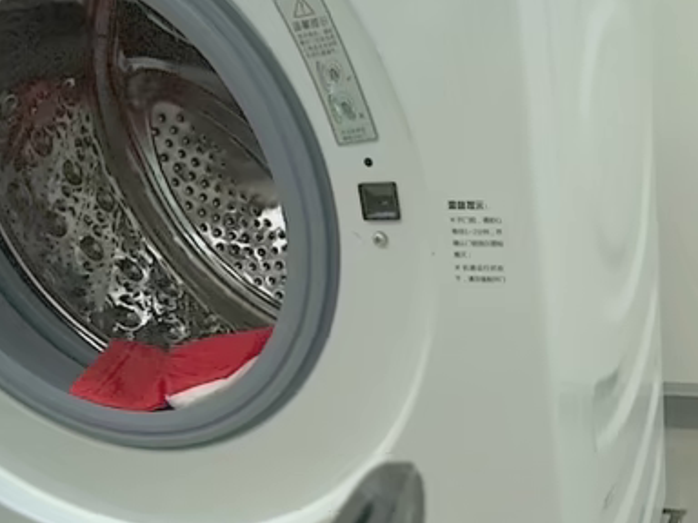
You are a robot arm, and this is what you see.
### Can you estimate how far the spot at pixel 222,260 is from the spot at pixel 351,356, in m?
0.251 meters

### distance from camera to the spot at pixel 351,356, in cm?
51.3 centimeters

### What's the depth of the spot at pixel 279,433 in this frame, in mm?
553 millimeters

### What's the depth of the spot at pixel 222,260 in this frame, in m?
0.739 meters

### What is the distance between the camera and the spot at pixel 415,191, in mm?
466 millimeters

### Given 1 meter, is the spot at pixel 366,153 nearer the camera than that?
yes

